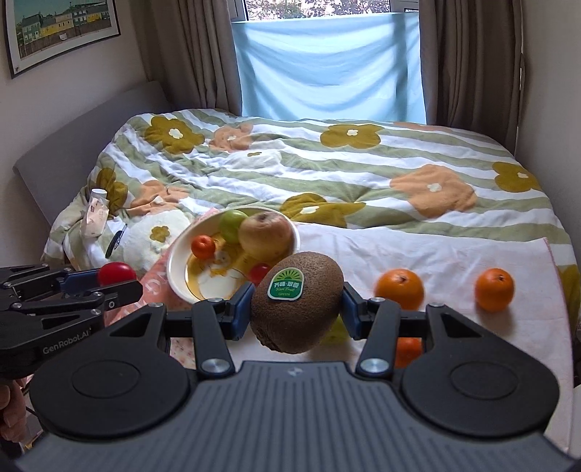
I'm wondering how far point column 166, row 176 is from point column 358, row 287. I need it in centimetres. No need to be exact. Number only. 100
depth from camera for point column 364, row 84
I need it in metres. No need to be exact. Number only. 1.36
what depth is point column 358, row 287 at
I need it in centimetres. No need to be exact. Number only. 33
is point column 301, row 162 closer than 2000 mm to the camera Yes.
